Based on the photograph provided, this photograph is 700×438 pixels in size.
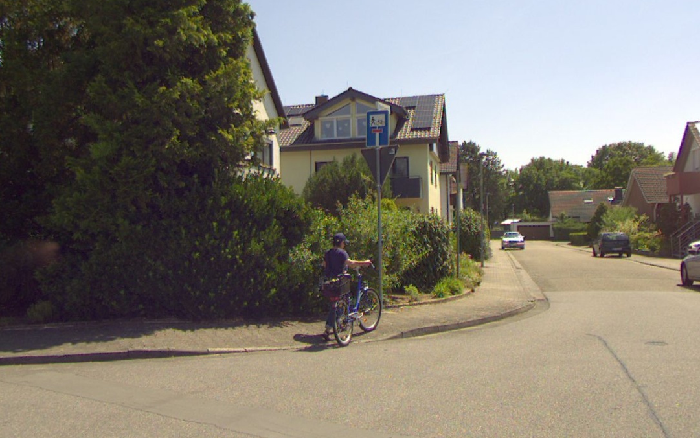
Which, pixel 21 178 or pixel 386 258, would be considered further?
pixel 386 258

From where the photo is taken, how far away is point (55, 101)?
32.0 feet

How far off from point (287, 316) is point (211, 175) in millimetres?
2532

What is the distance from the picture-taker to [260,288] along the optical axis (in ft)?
33.6

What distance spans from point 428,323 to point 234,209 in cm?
352

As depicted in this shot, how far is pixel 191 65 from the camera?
10490 millimetres

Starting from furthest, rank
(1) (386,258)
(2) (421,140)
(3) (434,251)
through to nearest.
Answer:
1. (2) (421,140)
2. (3) (434,251)
3. (1) (386,258)

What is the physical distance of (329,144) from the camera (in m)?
38.6

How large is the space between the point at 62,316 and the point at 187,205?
2.55m

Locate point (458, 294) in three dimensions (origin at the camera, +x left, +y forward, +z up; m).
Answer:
(-2.34, 14.43, -1.59)

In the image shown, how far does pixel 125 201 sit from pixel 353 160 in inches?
846

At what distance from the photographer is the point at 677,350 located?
8.45m

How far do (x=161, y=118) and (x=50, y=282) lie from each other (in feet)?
9.97

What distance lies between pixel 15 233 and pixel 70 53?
130 inches

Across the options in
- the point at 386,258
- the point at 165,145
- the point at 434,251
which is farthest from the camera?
the point at 434,251

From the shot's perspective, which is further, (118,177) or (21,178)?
(21,178)

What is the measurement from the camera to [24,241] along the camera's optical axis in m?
10.1

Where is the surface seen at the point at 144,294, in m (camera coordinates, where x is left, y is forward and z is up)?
(3.19, 9.57, -1.12)

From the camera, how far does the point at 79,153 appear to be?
10204 millimetres

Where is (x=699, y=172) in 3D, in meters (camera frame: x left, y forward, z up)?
(-19.37, 38.40, 2.52)

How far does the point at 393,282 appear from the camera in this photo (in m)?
14.4

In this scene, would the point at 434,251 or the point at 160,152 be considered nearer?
the point at 160,152

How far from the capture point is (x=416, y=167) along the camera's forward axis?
3757 centimetres
